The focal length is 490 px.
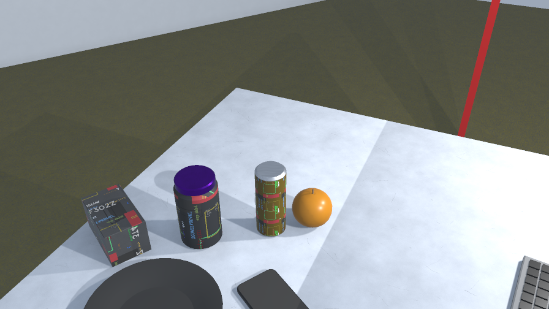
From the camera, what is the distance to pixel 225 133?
1.143m

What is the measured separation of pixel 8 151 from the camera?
2.606m

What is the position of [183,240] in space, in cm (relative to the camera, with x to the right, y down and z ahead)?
(-15.7, 14.9, 84.3)

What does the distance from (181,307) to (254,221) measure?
21.9 cm

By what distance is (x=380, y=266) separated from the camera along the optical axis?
0.811m

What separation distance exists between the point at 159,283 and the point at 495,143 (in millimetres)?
2341

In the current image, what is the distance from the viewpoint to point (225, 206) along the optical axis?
93.4 cm

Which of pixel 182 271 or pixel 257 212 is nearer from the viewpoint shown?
pixel 182 271

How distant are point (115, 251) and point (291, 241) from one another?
0.296 metres

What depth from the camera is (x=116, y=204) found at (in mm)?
838

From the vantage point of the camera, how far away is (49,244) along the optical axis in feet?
6.709

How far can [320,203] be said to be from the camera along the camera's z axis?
33.40 inches

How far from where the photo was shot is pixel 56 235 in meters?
2.092

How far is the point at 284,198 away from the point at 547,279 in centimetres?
43.3

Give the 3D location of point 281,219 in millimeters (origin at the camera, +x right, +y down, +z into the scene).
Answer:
(12, 112, 847)

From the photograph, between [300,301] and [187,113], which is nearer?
[300,301]

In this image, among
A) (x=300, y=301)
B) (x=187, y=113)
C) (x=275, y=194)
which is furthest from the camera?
(x=187, y=113)

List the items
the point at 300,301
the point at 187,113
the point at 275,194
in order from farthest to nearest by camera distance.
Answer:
the point at 187,113
the point at 275,194
the point at 300,301

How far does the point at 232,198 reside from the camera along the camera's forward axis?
37.48 inches

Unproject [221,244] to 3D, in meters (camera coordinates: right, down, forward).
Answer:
(-0.093, 0.157, 0.853)

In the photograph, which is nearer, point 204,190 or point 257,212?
point 204,190

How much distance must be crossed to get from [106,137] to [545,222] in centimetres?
232.0

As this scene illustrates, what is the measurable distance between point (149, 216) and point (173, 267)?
15.6cm
